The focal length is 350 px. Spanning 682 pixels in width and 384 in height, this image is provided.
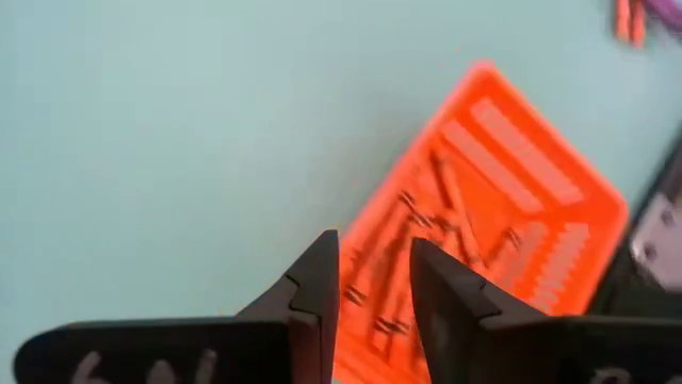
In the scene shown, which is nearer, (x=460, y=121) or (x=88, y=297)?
(x=88, y=297)

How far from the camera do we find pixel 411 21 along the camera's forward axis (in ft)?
0.757

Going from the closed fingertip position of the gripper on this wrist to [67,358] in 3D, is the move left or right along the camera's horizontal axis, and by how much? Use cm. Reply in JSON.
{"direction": "left", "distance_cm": 3.8}

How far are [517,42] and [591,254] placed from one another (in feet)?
0.536

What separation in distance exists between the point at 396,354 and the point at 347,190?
0.093 m

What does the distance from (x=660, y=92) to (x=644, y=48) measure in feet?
0.131

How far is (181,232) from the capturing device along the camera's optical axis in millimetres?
170

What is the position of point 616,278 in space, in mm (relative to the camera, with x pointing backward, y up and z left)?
(-215, -54, -171)

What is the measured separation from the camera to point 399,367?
7.30 inches

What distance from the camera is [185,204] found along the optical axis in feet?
0.566

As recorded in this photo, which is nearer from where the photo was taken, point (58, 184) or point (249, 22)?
point (58, 184)

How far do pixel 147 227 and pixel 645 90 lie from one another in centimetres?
37.9

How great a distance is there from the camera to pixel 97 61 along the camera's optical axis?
0.171 meters

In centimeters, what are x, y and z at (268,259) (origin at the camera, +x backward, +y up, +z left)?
(-17.9, -3.4, 3.9)

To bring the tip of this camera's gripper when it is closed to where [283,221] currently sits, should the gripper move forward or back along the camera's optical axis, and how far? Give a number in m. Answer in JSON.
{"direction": "forward", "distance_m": 0.076}

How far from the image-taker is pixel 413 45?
0.748 feet

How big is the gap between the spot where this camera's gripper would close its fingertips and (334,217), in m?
0.086

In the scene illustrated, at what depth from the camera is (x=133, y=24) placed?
0.179 meters

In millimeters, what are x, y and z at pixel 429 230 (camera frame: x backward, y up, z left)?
(-202, -22, -50)

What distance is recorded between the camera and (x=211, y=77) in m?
0.187

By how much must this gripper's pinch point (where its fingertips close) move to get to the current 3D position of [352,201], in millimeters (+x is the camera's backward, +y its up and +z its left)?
(-89, 14, 6)

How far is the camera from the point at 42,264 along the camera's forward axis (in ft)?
0.495

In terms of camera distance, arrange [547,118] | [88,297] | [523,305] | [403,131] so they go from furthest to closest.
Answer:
1. [547,118]
2. [403,131]
3. [88,297]
4. [523,305]

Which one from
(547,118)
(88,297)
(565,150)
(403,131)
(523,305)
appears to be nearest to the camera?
(523,305)

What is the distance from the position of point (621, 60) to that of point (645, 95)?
3.5 centimetres

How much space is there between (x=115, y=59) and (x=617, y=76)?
0.356m

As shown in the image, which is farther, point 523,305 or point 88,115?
point 88,115
